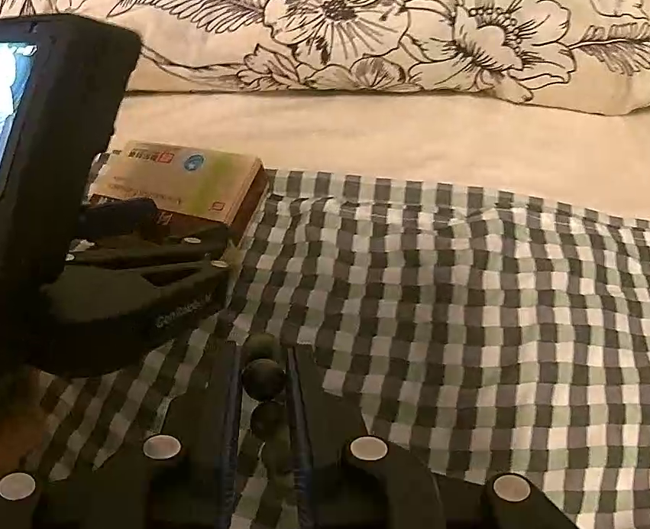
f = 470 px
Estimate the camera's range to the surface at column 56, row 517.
0.057 m
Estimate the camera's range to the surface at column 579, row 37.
0.285 m
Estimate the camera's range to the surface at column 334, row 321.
0.237 m
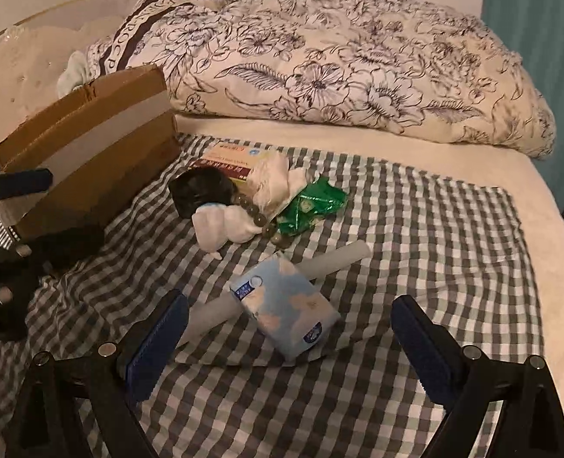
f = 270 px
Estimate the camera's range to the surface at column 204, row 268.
0.251 m
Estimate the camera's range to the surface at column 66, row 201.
0.214 m
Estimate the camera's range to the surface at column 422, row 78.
0.347 m
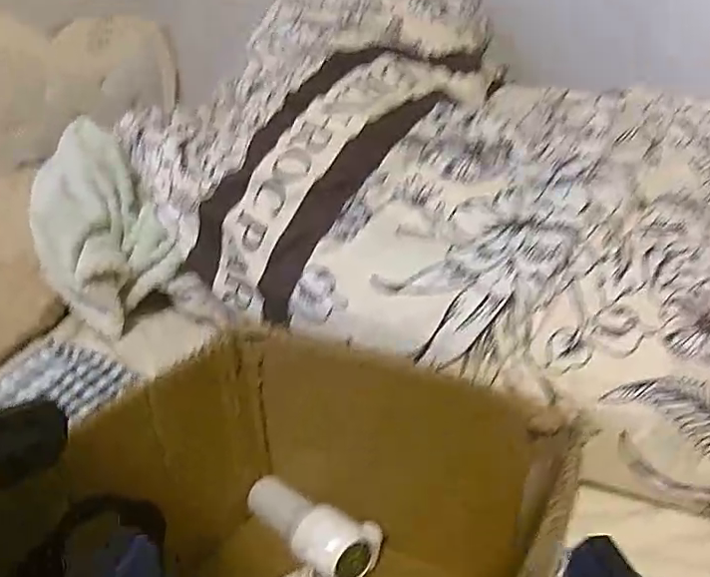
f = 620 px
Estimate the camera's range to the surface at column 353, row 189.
0.519 m
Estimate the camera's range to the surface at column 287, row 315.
0.523 m
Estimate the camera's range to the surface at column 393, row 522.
0.381 m
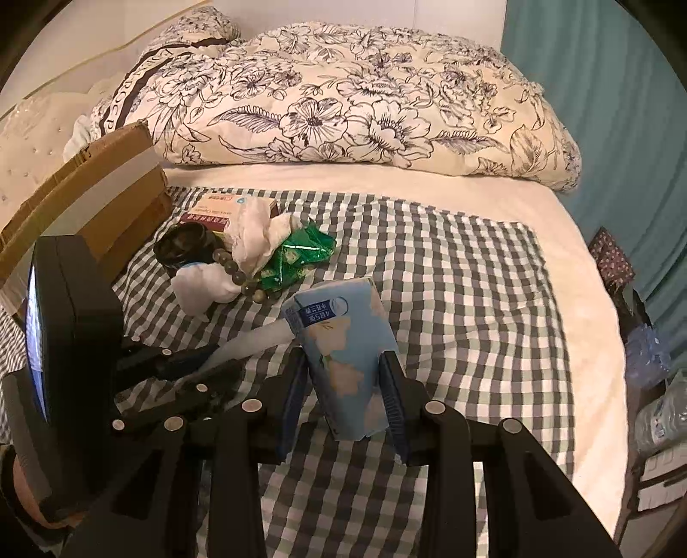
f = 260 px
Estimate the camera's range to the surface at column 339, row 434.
0.117 m
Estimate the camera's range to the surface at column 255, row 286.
0.207 m
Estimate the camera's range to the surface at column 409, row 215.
0.284 m
